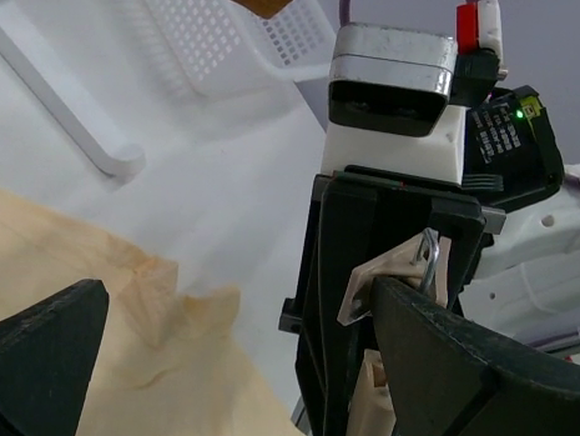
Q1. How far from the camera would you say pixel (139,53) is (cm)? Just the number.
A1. 49.6

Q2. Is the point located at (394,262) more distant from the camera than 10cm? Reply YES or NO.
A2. YES

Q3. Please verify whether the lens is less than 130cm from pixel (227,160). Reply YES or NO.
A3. YES

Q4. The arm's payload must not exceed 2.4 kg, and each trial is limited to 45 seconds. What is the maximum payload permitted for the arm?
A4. 2.4 kg.

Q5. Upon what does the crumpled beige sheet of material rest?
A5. On a white surface.

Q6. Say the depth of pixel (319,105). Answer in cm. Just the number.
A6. 81.0

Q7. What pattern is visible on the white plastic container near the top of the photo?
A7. It has a regular grid of small holes.

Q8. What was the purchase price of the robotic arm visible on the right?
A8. The photo cannot show its price.

